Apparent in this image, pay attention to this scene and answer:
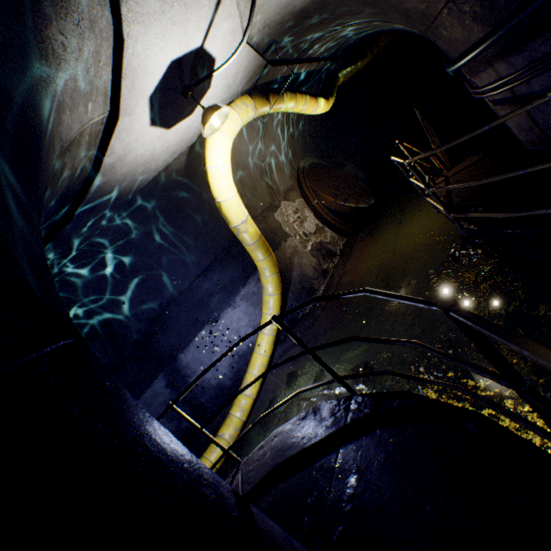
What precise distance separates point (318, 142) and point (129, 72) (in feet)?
30.1

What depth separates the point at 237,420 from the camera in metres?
5.78

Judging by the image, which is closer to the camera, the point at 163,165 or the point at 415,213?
the point at 163,165

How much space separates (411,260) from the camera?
639cm

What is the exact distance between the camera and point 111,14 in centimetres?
205

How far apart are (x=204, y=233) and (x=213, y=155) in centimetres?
210

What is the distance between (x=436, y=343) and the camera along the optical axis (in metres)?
3.78

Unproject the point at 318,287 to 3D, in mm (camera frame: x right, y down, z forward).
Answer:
(1139, 327, 7215)

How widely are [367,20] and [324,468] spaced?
21.0 feet

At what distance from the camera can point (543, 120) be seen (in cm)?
334

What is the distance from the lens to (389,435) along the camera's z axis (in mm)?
2314

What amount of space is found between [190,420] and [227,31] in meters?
4.64

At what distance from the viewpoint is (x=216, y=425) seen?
6.47m

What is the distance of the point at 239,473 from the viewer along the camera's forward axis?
11.5ft

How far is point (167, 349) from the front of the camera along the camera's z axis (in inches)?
249

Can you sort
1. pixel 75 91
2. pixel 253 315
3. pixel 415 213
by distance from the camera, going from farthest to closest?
pixel 415 213, pixel 253 315, pixel 75 91

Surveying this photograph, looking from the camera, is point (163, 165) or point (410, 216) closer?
point (163, 165)

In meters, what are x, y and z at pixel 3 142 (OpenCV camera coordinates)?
(-1.34, -0.65, 1.36)

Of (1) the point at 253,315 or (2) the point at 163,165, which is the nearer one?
(2) the point at 163,165

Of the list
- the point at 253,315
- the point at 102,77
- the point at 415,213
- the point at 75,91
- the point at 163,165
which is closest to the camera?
the point at 75,91

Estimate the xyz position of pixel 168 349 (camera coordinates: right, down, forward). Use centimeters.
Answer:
(-246, 169, 633)

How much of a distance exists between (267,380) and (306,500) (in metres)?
4.07

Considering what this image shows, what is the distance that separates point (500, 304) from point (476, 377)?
116 centimetres
